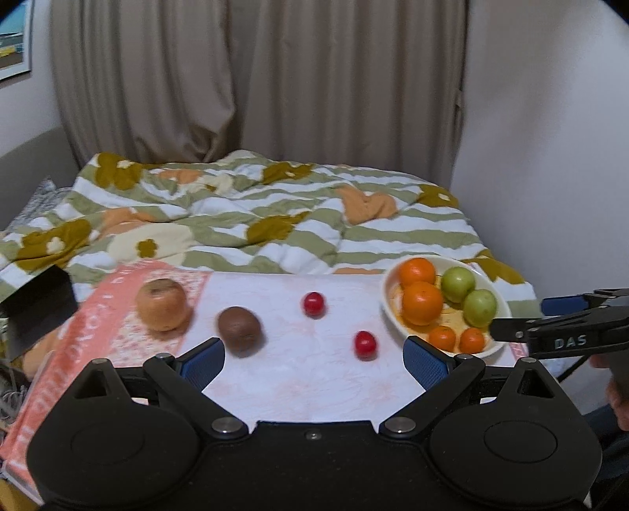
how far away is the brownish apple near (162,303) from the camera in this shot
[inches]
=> 12.6 in
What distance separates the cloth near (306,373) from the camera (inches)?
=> 12.7 in
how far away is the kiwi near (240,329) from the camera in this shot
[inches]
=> 12.7 in
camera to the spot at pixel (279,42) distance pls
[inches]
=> 40.8 in
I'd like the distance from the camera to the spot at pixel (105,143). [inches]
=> 47.0 in
